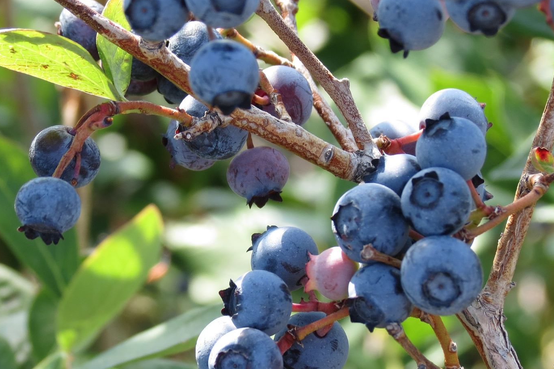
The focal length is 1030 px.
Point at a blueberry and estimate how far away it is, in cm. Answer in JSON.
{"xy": [441, 275], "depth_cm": 15.2}
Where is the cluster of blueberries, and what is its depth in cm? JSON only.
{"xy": [342, 280], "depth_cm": 16.9}
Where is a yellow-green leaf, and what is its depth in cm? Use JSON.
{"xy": [41, 58], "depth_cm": 17.3}
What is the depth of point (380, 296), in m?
0.157
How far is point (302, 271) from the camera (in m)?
0.176
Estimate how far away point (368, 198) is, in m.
0.159
